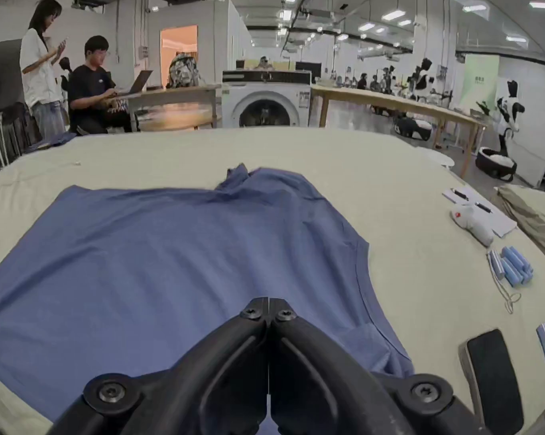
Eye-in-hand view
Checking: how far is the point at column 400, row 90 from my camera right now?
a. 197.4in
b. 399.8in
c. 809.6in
a
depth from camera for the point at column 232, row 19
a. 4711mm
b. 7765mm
a
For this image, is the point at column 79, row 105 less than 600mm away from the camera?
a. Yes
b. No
b
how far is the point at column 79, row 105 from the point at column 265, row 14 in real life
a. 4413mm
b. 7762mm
b
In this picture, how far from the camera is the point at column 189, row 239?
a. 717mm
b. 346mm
b
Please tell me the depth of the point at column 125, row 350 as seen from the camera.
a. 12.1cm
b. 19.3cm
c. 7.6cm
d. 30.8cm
b
